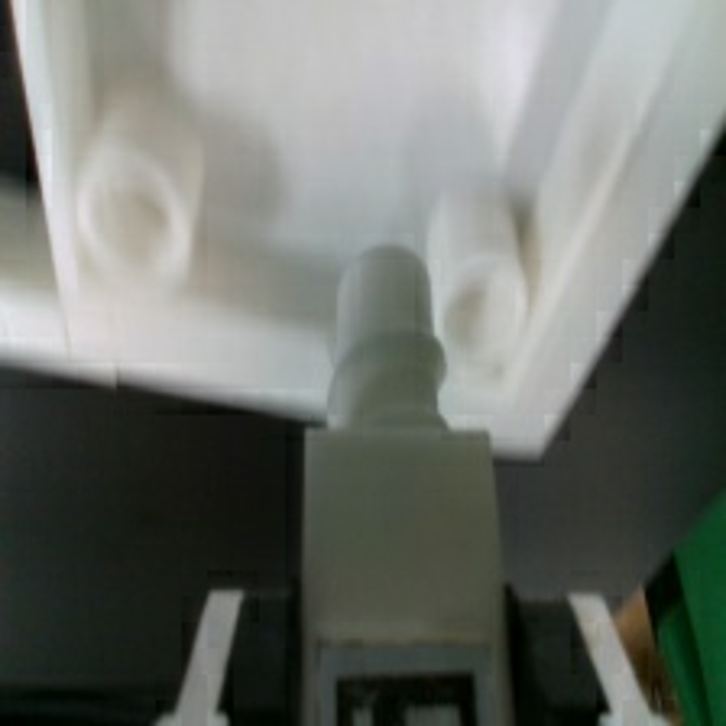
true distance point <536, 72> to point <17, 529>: 30 cm.
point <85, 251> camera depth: 16 cm.
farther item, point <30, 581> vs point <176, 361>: Point <30, 581>.
